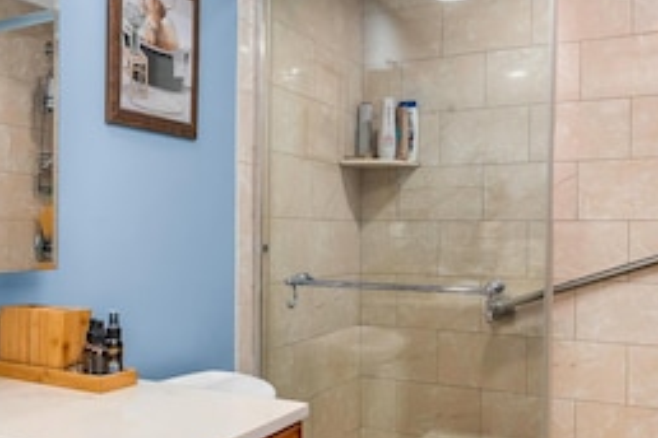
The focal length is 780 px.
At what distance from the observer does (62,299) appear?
5.21 ft

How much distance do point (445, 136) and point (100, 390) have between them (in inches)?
59.6

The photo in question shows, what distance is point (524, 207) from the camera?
2.41 meters

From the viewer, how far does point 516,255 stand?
242 cm

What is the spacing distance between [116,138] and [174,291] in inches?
17.3

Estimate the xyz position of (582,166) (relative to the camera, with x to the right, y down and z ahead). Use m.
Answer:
(0.87, -0.18, 3.00)

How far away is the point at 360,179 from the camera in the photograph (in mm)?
2678

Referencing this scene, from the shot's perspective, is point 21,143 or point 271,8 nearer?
point 21,143

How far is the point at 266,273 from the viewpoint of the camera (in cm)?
242

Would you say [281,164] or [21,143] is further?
[281,164]

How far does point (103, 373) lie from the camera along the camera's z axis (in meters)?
1.36

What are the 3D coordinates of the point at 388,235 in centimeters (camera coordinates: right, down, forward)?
(18, 6, 264)

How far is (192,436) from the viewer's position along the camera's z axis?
109 centimetres

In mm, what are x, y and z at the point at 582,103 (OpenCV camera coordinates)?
(872, -408, 3002)

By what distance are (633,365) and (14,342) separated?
2255mm

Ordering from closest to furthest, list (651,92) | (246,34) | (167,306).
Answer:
(167,306) → (246,34) → (651,92)

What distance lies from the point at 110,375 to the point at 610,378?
212 cm

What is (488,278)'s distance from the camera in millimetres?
2465

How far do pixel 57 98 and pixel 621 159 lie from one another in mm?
2080

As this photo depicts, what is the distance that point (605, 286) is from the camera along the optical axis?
2981mm

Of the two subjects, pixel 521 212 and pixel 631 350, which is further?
pixel 631 350

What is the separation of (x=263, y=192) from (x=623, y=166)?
4.32 ft

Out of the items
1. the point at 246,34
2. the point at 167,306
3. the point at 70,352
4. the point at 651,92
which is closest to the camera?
the point at 70,352
